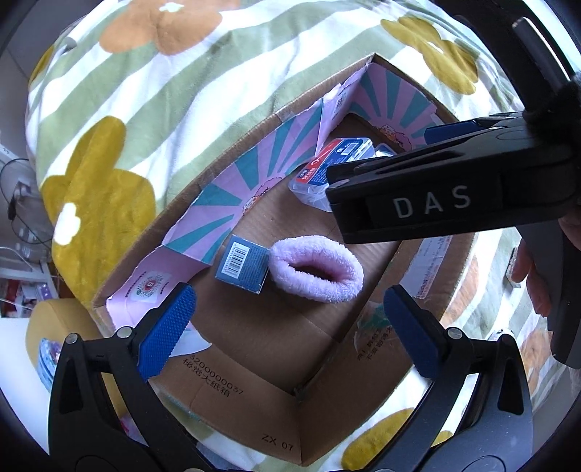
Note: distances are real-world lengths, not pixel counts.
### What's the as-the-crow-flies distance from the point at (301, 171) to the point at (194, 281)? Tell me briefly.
Roughly 14.6 centimetres.

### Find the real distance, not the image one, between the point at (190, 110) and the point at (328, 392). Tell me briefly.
Roughly 32.1 centimetres.

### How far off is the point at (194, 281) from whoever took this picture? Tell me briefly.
Close to 18.8 centimetres.

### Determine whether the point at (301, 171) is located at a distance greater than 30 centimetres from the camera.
No

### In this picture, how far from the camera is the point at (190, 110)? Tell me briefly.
About 22.6 centimetres.

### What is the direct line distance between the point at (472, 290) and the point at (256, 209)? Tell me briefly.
31.0 centimetres

